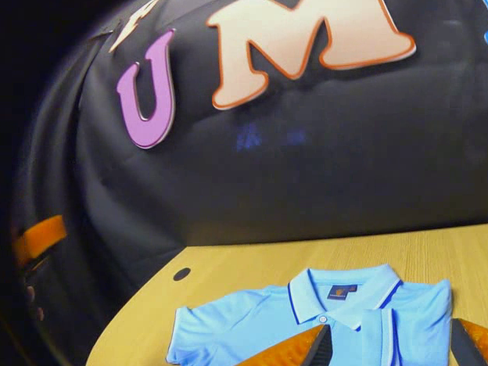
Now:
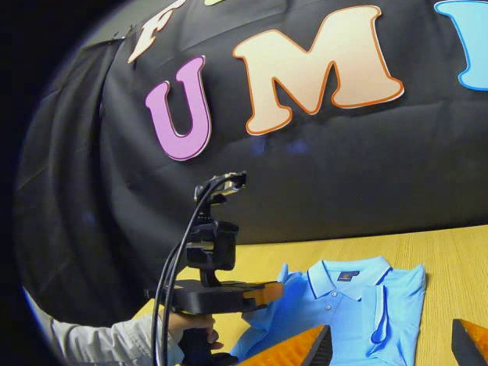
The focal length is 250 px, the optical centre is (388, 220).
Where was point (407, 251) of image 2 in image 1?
[420, 257]
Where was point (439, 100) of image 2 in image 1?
[462, 61]
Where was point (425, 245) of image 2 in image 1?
[444, 249]
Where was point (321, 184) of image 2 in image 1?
[307, 169]
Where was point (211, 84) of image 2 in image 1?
[179, 57]
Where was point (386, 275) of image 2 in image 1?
[395, 292]
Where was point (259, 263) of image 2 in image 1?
[232, 270]
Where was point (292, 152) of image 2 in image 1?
[270, 129]
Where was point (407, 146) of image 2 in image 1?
[420, 117]
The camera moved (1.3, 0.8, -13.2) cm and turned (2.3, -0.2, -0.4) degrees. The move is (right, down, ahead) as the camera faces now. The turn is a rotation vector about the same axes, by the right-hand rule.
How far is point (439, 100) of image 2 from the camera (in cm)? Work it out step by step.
In image 1: (462, 61)
Lens distortion: too large to triangulate
Depth ≈ 43.9 cm
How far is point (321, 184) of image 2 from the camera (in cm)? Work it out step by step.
In image 1: (307, 169)
Lens distortion: too large to triangulate
Depth ≈ 53.9 cm
